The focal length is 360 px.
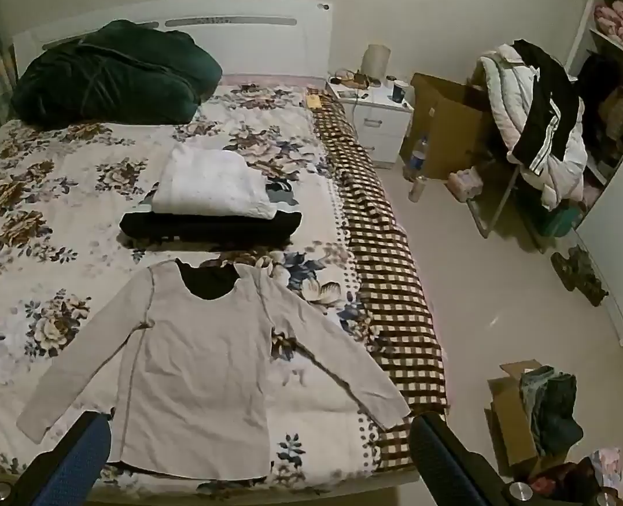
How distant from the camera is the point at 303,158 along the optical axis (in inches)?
51.26

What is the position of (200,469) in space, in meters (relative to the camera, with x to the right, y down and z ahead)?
(-0.209, 0.422, 0.580)

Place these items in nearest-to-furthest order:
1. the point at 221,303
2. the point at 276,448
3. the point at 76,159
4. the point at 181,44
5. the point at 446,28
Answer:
1. the point at 276,448
2. the point at 221,303
3. the point at 76,159
4. the point at 181,44
5. the point at 446,28

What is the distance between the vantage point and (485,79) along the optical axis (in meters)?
1.904

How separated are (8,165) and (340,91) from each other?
1756 mm

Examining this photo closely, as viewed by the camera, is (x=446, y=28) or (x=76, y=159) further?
(x=446, y=28)

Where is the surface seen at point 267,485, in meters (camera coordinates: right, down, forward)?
(-0.076, 0.464, 0.604)

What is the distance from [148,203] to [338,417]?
74.2 cm

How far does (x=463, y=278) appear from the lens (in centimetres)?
177.4

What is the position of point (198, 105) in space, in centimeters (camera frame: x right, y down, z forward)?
(-49.4, -70.5, 151.0)

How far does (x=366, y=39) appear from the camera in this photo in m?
1.961

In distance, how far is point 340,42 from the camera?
196.2 centimetres

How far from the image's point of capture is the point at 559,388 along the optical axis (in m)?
0.970

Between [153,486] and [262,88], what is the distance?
183.2 centimetres

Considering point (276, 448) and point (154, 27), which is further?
point (154, 27)

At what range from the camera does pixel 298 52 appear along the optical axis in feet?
6.240

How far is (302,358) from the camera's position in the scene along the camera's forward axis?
756 mm

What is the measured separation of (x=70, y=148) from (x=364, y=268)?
4.072 feet

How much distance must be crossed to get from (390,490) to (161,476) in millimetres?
835

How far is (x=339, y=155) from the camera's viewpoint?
1347 millimetres

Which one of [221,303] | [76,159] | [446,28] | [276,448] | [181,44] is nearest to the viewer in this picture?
[276,448]

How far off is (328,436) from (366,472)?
121 mm

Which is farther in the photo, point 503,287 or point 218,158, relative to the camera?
point 503,287
